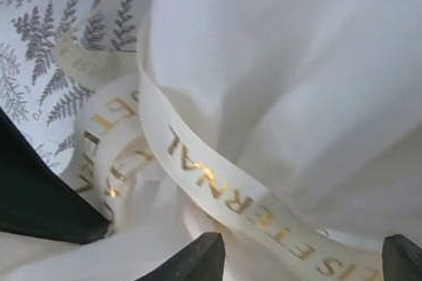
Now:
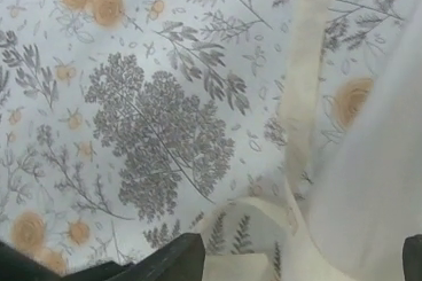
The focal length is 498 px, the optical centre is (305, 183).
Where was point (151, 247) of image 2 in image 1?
[22, 39]
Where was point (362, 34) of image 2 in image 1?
out of view
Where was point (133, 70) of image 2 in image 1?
out of view
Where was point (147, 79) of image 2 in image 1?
out of view
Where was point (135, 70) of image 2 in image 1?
out of view
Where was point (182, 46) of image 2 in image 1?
out of view
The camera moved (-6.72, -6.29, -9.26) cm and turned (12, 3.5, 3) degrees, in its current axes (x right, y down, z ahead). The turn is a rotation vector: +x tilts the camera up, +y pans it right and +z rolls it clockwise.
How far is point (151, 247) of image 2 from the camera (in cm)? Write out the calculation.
Match in image 1: (22, 39)
Lens distortion: small
With the camera's turn undone = (22, 39) rotated by (-12, -3.5, -3) degrees = (-13, 159)
Shift in x = -13 - 151 = -164 px
Pixels from centre = -13 - 305 = -318 px
Depth = (focal length × move right - pixels from centre × move ahead) / shift = (498 × (-6.72) - (-318) × (-9.26)) / (-164) = (-3346.56 - 2944.68) / (-164) = -6291.24 / (-164) = 38.4 cm
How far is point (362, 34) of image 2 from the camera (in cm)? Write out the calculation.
Match in image 1: out of view, so can't triangulate
Estimated depth ≈ 33.6 cm
